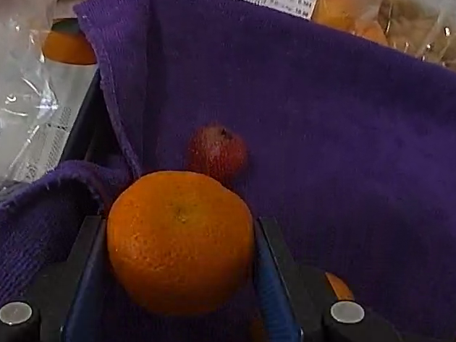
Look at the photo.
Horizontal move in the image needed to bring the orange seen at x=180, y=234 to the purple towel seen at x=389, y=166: right.
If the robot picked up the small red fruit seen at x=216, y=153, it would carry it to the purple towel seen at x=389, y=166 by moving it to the right in the frame.
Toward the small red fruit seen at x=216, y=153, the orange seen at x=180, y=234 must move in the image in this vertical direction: up.
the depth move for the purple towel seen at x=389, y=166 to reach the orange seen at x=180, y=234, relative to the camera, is closer
